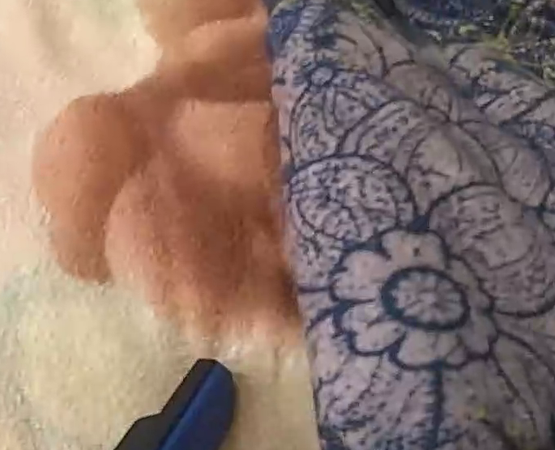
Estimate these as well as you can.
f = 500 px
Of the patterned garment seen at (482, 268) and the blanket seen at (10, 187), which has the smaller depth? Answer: the patterned garment
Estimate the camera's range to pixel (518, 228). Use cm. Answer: 10 centimetres
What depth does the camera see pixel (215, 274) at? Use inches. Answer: 5 inches
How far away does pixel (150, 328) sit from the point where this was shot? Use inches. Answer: 5 inches
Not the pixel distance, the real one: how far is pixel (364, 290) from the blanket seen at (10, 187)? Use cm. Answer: 11 centimetres
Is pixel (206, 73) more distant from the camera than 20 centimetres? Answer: no
